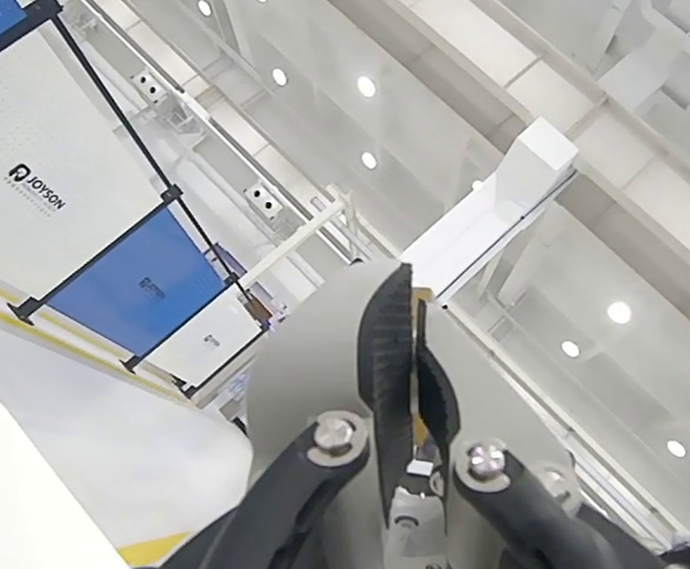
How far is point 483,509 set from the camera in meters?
0.09

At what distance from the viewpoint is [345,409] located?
0.11 meters

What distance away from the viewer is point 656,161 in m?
4.89

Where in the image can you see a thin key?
(424, 295)

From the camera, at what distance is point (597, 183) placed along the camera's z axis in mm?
5000

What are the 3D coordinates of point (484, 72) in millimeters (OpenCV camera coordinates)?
(1337, -2046, 5410)

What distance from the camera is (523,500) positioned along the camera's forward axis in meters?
0.09

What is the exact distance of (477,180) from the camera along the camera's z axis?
5880 millimetres

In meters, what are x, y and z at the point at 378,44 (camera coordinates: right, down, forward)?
(0.338, -2.435, 5.859)

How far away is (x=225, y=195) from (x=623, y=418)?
18.150 ft

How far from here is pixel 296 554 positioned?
0.282ft

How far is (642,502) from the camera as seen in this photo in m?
6.06
